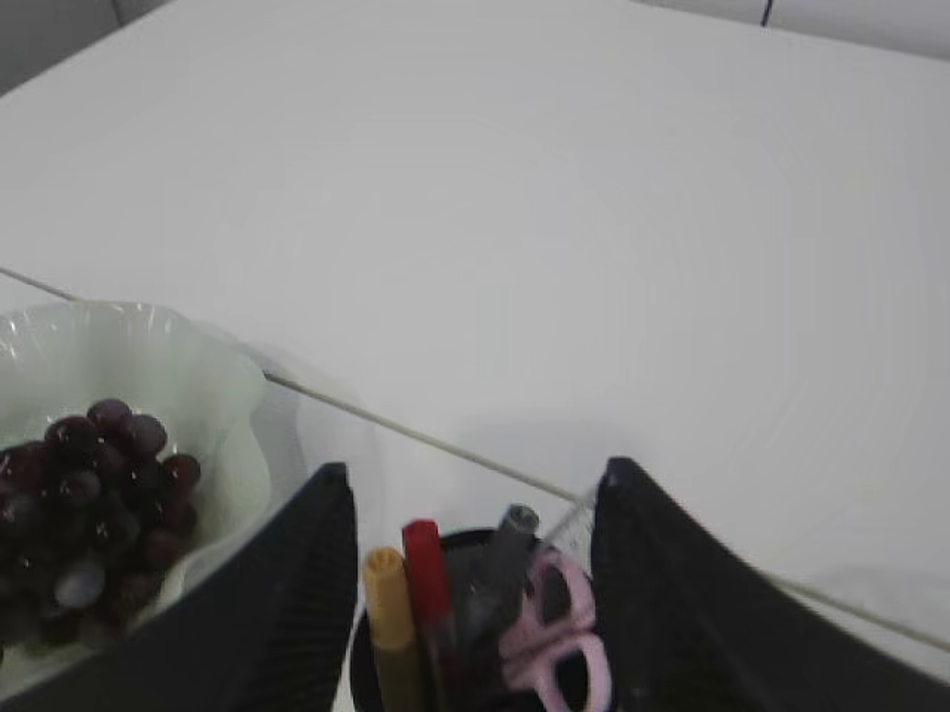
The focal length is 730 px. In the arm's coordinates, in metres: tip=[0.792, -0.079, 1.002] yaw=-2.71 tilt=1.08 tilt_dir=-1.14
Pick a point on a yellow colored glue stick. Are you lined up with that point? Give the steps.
Yellow colored glue stick: at (389, 605)
Going straight down, the gripper lands at: (463, 667)
Gap right in the picture ≈ -0.021 m
Gap up in the picture ≈ 0.011 m
Picture right, in the arm's axes = (cos(yaw), sin(yaw)) = (cos(-2.71), sin(-2.71)) = (-0.908, -0.418)
Picture up, in the arm's axes = (-sin(yaw), cos(yaw)) = (0.418, -0.908)
Move = gap right × picture right + gap up × picture up = -0.021 × (-0.908, -0.418) + 0.011 × (0.418, -0.908) = (0.024, -0.001) m
New position = tip + move = (0.792, -0.079) + (0.024, -0.001) = (0.816, -0.080) m
Length of the move = √(0.024² + (-0.001)²) = 0.024 m
Lined up (within 0.02 m)? 0.024 ≥ 0.02, so no
